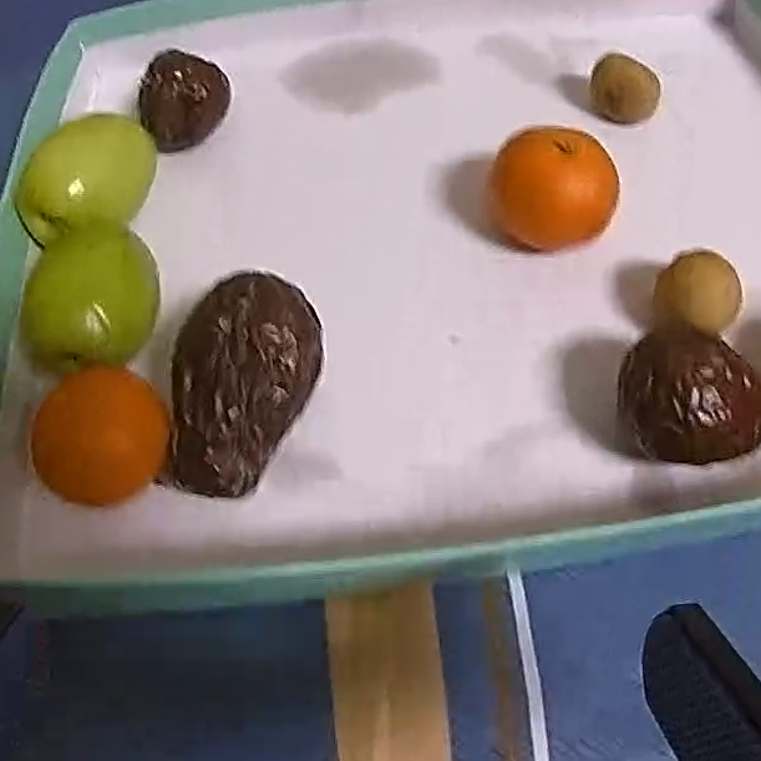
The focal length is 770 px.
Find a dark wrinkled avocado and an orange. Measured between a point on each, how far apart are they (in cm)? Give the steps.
Dark wrinkled avocado: pixel (242, 400), depth ≈ 17.6 cm
Orange: pixel (99, 435), depth ≈ 17.1 cm
Difference across the image ≈ 3.4 cm
Depth difference = 17.6 - 17.1 = 0.5 cm
Distance = √(difference across the image² + depth difference²) = √(3.4² + 0.5²) = 3.4 cm
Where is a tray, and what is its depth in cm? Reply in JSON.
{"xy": [221, 584], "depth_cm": 15.2}
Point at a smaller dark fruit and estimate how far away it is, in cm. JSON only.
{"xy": [186, 99], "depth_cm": 23.6}
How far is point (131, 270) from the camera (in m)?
0.195
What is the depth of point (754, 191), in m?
0.228
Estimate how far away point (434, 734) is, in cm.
15.8
